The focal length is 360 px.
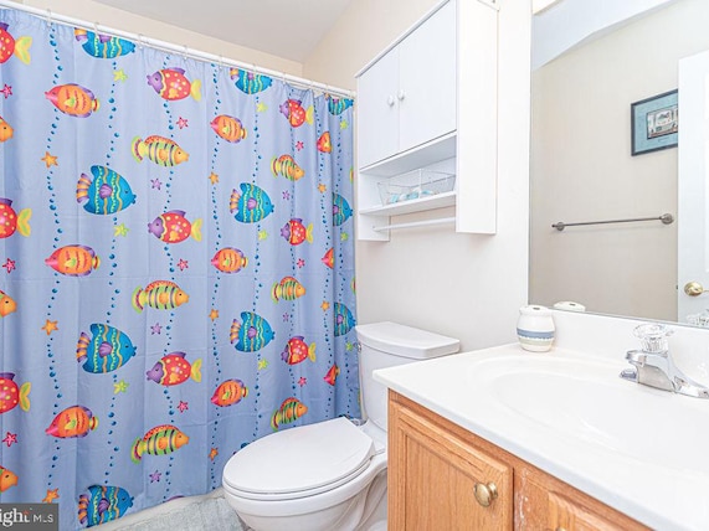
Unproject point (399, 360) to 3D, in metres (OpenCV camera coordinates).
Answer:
(0.17, 0.35, 1.34)

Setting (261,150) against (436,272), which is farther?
(261,150)

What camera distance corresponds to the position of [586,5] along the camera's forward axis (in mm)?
970

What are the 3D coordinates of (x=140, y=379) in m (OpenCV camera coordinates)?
(-0.88, 0.47, 1.53)

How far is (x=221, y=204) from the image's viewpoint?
1.66m

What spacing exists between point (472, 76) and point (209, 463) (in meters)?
1.87

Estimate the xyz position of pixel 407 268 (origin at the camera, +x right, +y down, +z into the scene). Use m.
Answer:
(0.24, 0.01, 1.61)

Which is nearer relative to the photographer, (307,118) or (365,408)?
(365,408)

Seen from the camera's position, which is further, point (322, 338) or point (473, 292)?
point (322, 338)

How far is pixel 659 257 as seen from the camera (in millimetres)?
822

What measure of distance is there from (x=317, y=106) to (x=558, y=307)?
1.50 m

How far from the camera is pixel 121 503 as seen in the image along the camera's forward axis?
1.51 m

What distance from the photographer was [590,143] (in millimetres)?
971

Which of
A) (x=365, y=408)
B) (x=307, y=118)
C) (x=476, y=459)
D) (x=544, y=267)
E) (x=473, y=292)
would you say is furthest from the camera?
(x=307, y=118)

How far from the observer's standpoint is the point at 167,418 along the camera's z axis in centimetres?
157

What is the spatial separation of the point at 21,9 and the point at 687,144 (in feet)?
6.89

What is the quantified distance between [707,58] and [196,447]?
2107mm

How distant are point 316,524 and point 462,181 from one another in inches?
45.3

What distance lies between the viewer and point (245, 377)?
1.71m

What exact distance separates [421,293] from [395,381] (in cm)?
77

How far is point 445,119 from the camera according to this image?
1.15m

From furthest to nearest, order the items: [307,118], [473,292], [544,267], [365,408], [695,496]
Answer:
[307,118], [365,408], [473,292], [544,267], [695,496]

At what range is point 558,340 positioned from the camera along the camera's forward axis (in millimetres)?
1013
